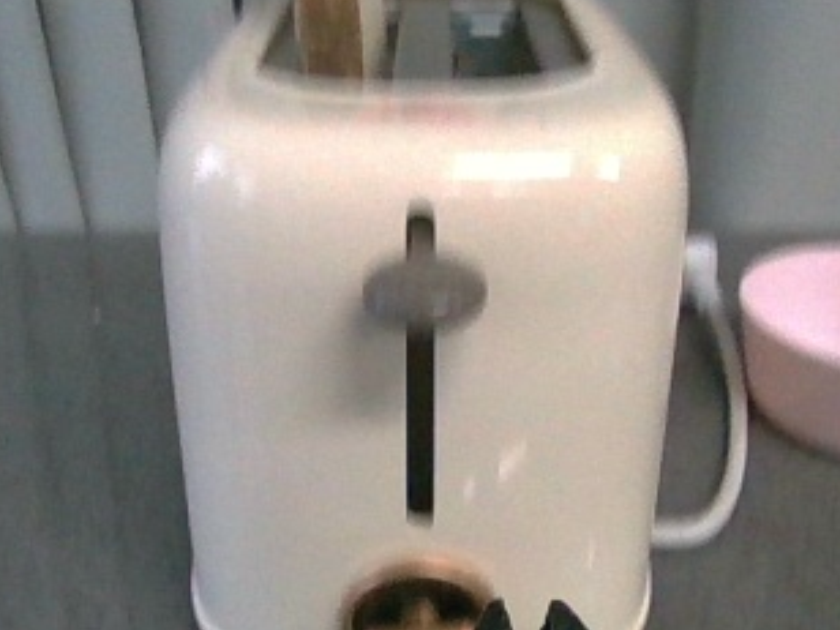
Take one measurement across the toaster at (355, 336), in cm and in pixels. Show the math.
Physical span ≈ 11.9 cm
Opposite edges: (170, 336), (675, 336)
Span in the image = 675 - 170 = 505 px
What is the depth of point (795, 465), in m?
0.405
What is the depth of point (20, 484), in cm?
39.9
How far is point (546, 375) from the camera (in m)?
0.243
